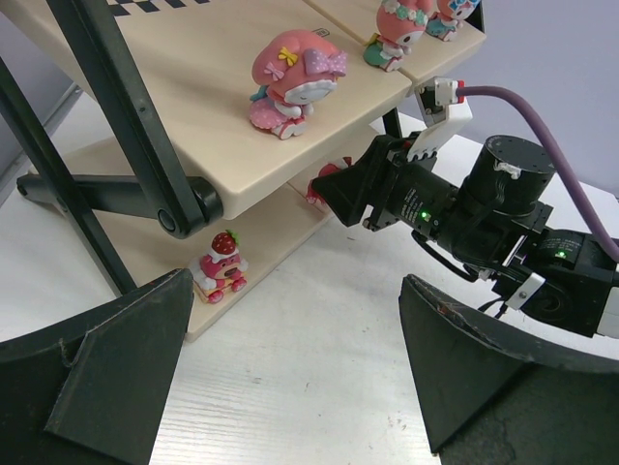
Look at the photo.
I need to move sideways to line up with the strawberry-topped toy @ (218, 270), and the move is 79mm left.
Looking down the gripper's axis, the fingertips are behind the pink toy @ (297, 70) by 106mm.
